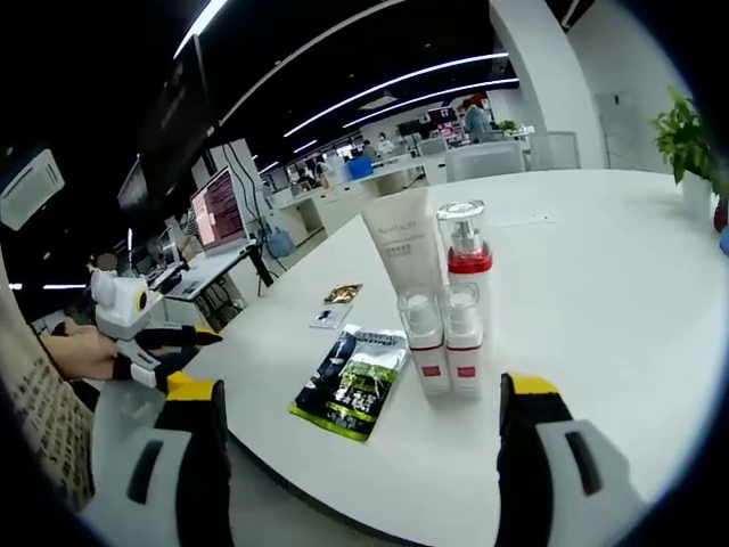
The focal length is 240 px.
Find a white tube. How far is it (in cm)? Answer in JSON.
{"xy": [399, 221], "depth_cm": 18.9}
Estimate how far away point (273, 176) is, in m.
5.029
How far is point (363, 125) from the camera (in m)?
4.935
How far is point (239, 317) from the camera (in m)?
0.548
